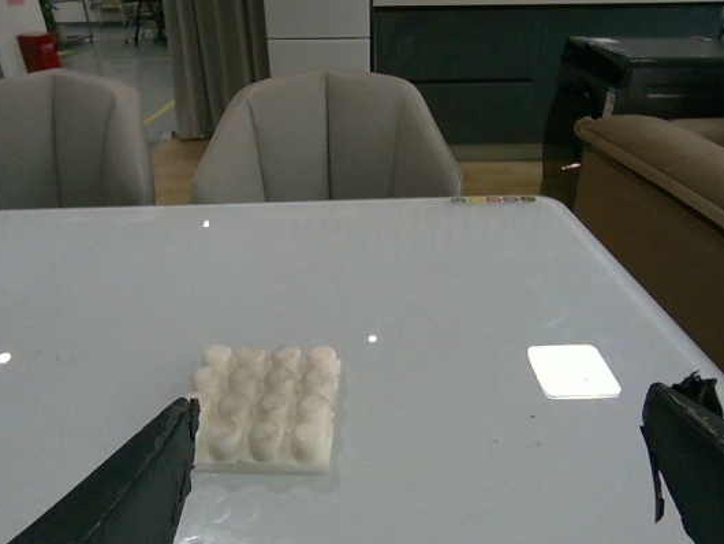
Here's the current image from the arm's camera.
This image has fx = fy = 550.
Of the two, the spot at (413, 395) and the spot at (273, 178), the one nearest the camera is the spot at (413, 395).
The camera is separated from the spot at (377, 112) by 98.3 cm.
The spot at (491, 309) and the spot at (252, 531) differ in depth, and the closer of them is the spot at (252, 531).
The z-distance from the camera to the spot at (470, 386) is 50.2 cm.
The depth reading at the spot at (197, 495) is 39.6 cm.
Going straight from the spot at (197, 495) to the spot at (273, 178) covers 69.6 cm.
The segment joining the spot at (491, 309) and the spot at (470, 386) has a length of 13.7 cm.
